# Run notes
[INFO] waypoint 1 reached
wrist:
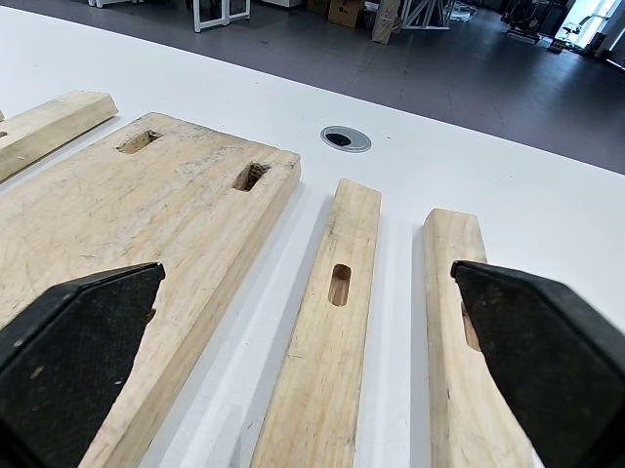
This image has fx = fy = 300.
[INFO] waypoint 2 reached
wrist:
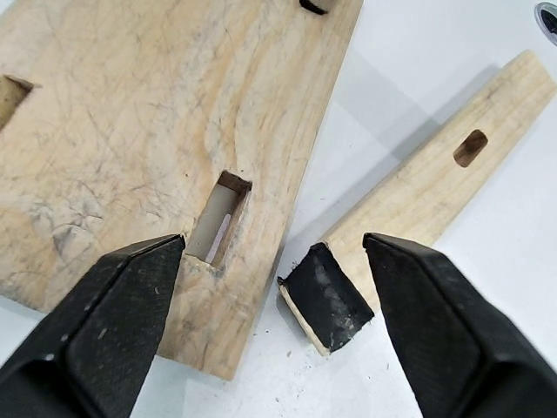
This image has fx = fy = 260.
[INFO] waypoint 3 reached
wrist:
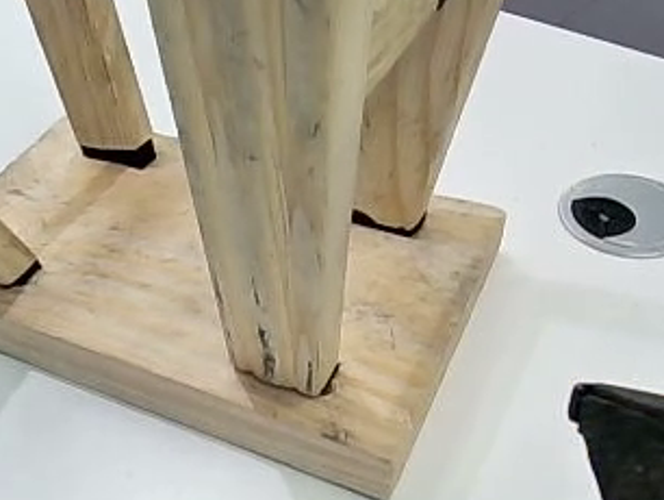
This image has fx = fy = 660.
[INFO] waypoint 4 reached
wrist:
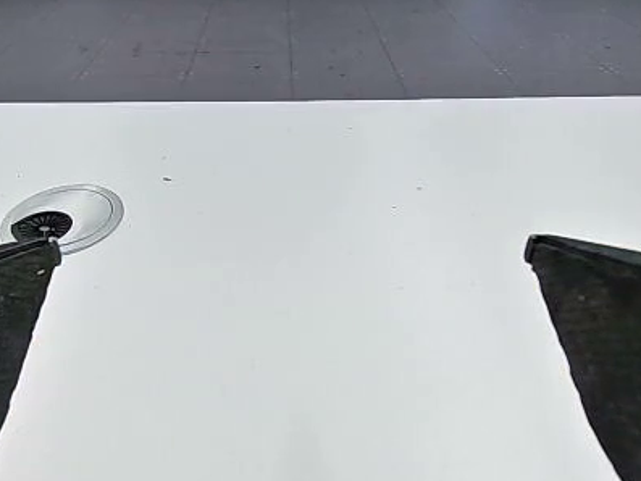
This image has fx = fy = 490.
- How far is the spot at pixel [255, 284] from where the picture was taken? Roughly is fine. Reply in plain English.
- About 23 cm from the camera.
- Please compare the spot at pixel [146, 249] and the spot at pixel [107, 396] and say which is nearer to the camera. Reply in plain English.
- The closer one is the spot at pixel [107, 396].
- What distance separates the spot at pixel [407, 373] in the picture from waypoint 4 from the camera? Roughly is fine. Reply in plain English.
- Roughly 20 cm from the viewpoint.
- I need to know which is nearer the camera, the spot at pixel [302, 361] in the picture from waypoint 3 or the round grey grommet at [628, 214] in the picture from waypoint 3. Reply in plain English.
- The spot at pixel [302, 361] in the picture from waypoint 3, I think.
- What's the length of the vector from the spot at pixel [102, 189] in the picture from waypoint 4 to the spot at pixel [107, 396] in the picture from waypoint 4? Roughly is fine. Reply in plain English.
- ~14 cm
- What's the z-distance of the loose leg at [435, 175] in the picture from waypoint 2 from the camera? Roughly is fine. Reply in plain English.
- Depth: 13 cm.
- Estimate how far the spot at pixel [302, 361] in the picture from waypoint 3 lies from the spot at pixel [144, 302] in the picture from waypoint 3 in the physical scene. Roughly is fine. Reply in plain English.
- It's about 8 cm.
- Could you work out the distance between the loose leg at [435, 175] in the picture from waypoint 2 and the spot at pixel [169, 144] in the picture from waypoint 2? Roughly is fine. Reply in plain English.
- Approximately 13 cm.
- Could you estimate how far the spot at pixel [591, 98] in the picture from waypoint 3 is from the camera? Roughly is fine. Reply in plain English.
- I'd estimate 39 cm.
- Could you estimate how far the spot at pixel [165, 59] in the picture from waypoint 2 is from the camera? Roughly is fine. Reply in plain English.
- It's roughly 12 cm from the lens.
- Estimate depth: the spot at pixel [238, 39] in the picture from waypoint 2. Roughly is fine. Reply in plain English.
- Estimated at 13 cm.
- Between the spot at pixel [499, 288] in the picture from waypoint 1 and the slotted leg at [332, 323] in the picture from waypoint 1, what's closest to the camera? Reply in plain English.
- That's the spot at pixel [499, 288] in the picture from waypoint 1.
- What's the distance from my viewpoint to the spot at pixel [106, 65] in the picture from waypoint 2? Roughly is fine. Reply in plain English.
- Somewhere near 11 cm.
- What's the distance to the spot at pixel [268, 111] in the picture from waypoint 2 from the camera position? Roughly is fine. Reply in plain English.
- 13 cm from the camera.
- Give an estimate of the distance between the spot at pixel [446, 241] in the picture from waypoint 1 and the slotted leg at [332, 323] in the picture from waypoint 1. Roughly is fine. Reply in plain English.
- Around 11 cm, point to point.
